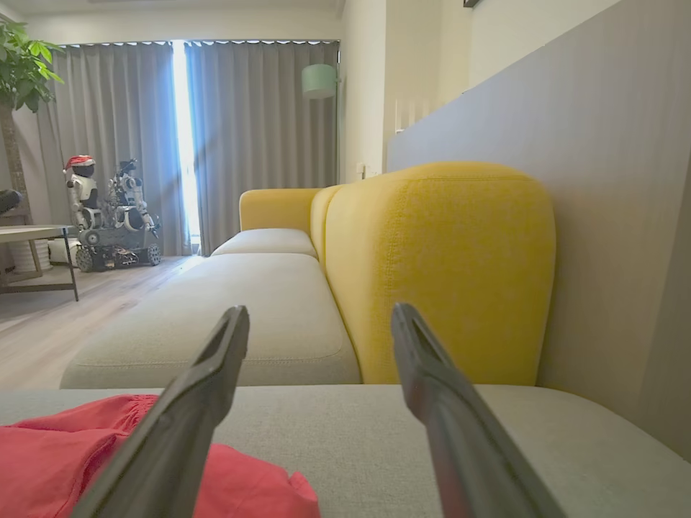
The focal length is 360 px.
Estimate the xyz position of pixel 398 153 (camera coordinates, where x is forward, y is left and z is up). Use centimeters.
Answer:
(169.0, -23.7, 47.9)

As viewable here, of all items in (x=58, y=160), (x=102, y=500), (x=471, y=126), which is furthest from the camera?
(x=58, y=160)

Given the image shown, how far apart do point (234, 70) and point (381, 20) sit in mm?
2182

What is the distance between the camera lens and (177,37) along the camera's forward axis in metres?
3.399

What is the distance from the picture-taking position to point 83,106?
11.015 ft

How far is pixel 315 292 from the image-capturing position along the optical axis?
3.298 ft

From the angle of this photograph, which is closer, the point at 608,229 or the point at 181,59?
the point at 608,229

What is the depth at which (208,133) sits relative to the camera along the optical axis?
358.5 centimetres

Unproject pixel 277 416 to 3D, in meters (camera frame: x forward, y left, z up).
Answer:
(0.384, 0.077, -0.179)

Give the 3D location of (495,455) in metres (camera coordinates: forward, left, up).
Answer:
(0.061, -0.026, -0.034)

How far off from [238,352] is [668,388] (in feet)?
2.066

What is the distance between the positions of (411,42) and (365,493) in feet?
6.599

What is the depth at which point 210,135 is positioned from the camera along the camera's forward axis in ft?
11.774

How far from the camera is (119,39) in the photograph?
10.893ft

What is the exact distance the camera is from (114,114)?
3.411 meters

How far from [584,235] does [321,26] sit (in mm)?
3781

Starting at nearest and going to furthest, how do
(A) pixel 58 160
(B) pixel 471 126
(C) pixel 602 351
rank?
1. (C) pixel 602 351
2. (B) pixel 471 126
3. (A) pixel 58 160

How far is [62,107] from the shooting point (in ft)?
10.915

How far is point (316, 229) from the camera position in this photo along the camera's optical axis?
217.5cm

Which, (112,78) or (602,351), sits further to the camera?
(112,78)

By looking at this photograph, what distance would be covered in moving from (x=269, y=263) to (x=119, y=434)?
1.134 meters

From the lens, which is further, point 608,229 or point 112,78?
point 112,78

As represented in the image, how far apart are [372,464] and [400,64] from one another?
1.917m
